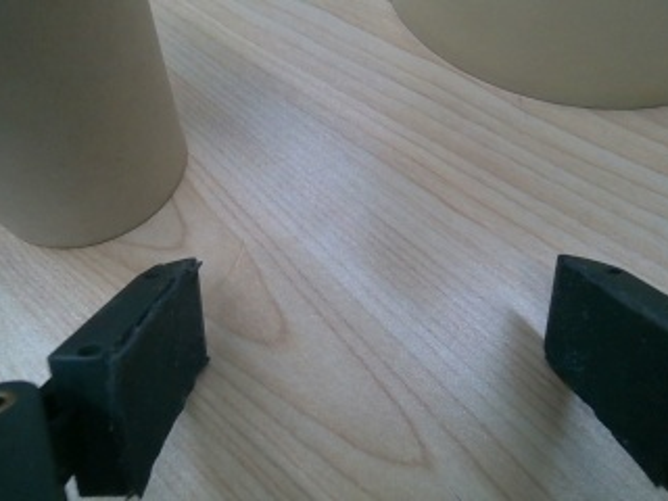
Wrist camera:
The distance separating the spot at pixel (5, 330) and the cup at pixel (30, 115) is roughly 5.5 cm.
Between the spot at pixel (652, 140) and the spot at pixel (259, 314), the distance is 12.3 cm.
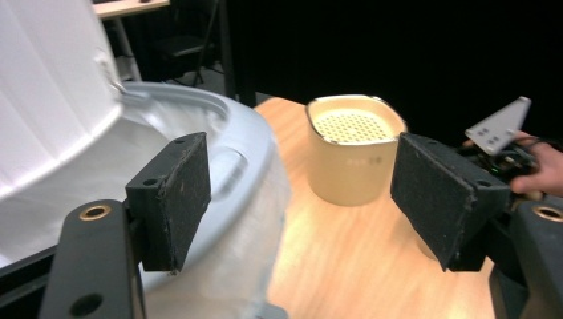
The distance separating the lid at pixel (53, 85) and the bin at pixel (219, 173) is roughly 15.6 cm.
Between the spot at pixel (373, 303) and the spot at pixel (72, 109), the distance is 37.0 cm.
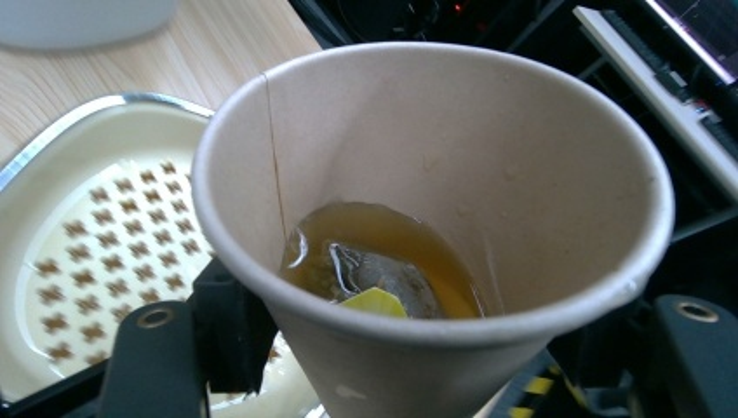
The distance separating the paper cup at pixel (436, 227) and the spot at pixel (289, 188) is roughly 5.4 cm.
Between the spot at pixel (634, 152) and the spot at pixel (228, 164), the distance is 7.4 cm.
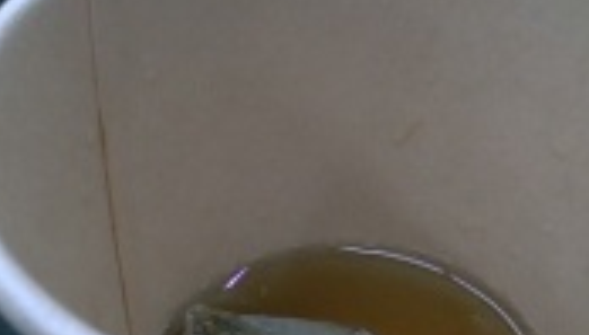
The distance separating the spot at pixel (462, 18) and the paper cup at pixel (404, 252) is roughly 4.9 cm.
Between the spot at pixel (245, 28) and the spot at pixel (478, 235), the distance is 5.2 cm.
